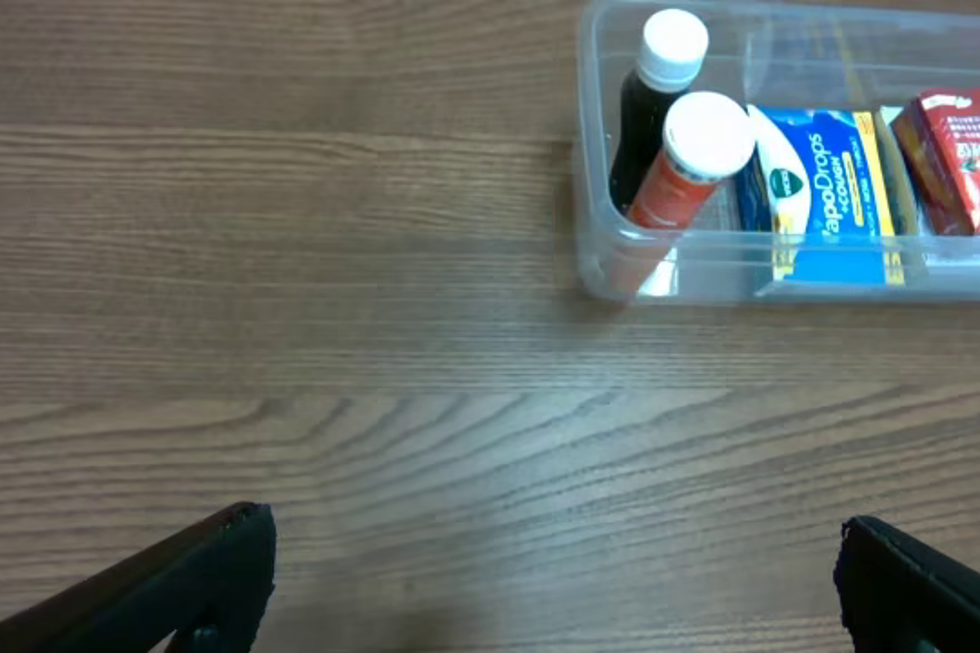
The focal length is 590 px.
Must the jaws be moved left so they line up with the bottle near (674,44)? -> No.
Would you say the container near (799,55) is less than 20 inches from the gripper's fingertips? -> Yes.
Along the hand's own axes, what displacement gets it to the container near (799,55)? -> Right by 5.2 inches, up by 2.6 inches, forward by 10.9 inches.
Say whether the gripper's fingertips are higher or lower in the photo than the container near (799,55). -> Lower.
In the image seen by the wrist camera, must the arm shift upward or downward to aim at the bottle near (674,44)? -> up
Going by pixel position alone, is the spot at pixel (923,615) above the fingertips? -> No.
